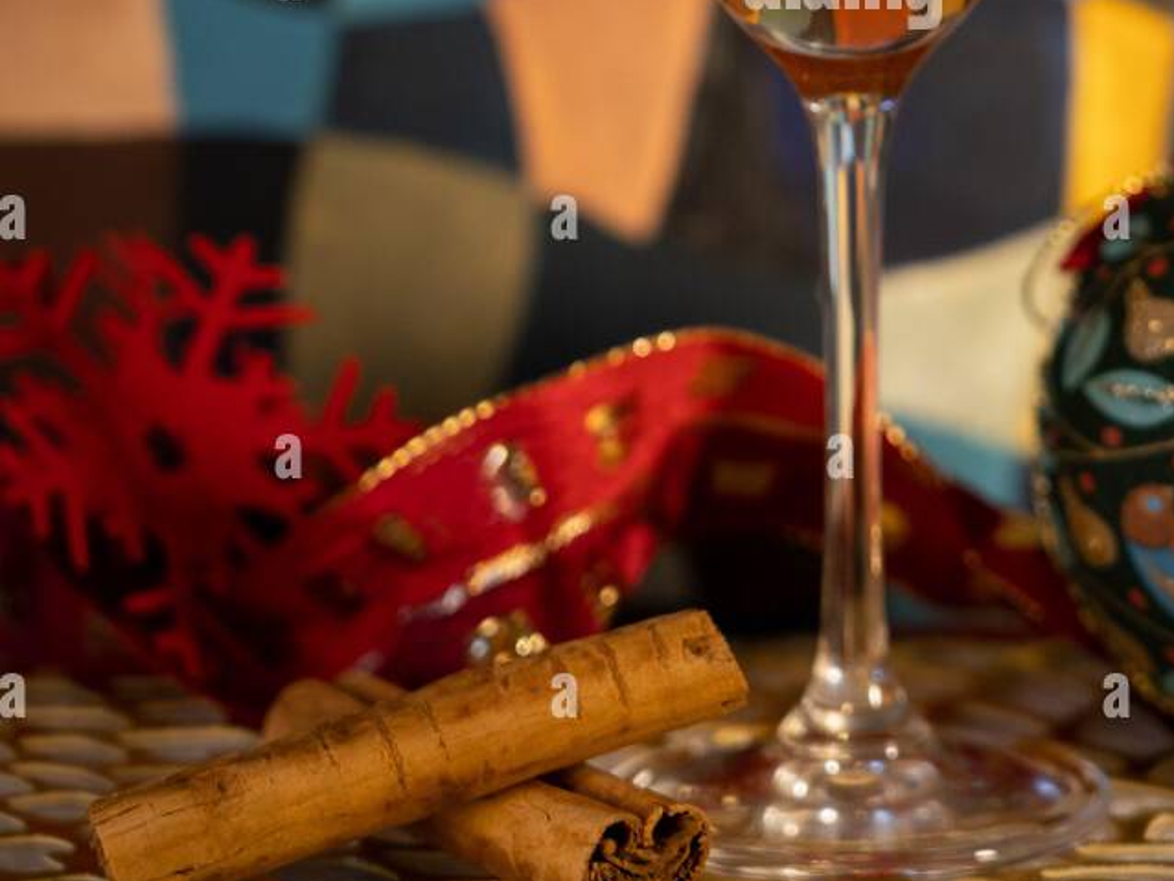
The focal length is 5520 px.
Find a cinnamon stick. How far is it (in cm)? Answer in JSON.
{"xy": [413, 756], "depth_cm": 63.5}
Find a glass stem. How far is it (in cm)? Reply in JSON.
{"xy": [852, 438], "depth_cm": 66.3}
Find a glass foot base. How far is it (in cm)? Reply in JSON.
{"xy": [876, 800], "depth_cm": 65.5}
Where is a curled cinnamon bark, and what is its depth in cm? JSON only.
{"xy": [545, 826], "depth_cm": 62.9}
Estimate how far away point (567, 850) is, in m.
0.624
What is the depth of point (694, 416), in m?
0.725
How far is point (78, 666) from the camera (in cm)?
72.1
